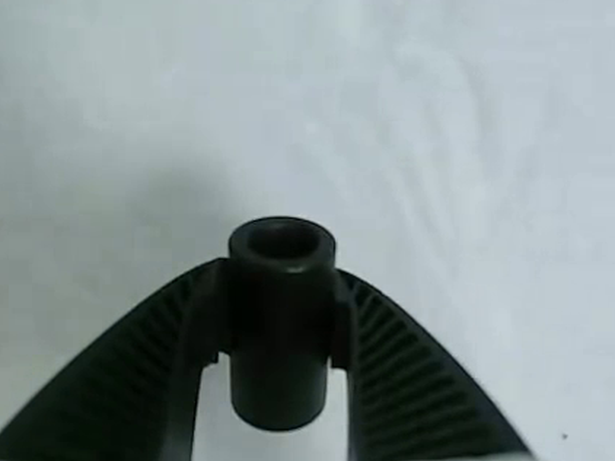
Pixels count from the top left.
sensor-to-surface at (2,114) distance: 0.15 m
sensor-to-held sleeve at (283,346) distance: 0.12 m
sensor-to-surface at (367,69) distance: 0.15 m
sensor-to-surface at (462,177) distance: 0.15 m
sensor-to-surface at (309,92) distance: 0.15 m
